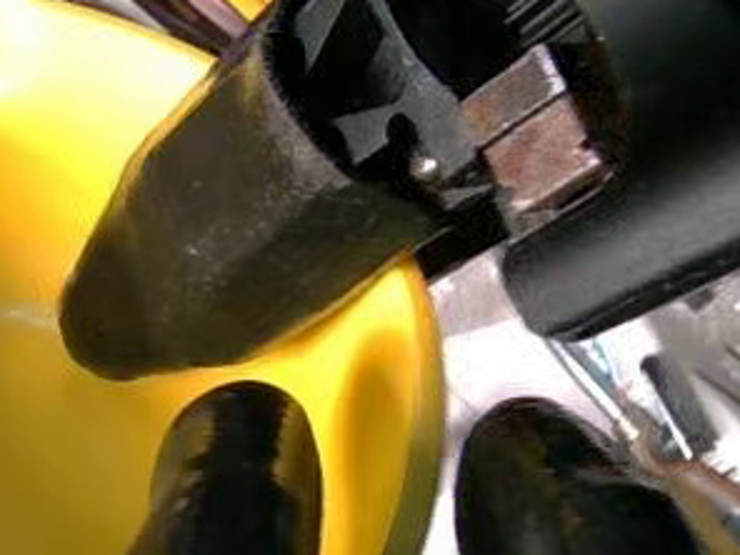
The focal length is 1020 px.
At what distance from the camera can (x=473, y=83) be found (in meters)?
0.092

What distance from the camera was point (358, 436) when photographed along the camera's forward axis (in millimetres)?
118

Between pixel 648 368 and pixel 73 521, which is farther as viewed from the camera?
pixel 648 368

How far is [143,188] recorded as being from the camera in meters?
0.119

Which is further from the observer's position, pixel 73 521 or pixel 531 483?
pixel 73 521

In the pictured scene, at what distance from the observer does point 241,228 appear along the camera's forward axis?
0.357 ft

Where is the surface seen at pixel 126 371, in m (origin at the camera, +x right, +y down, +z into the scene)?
(-0.033, 0.013, 0.137)

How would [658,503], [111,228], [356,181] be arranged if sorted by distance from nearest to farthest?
[658,503] → [356,181] → [111,228]

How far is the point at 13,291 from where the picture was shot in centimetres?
15.0

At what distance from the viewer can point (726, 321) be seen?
694mm

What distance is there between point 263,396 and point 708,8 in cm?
4.8

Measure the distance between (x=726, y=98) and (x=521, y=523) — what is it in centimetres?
3.7

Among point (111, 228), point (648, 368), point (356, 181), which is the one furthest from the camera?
point (648, 368)

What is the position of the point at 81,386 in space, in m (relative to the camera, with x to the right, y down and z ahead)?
(-0.043, 0.016, 0.148)

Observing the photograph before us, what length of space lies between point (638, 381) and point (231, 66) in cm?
64.3

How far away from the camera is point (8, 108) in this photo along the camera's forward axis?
0.138m

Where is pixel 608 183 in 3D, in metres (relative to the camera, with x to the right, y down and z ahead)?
(0.020, -0.008, 0.086)

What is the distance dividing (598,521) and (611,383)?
0.661m

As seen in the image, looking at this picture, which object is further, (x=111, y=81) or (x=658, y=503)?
(x=111, y=81)

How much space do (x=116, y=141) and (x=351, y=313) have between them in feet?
0.138

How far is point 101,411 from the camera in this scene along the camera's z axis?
0.479 feet

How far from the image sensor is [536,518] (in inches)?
3.14
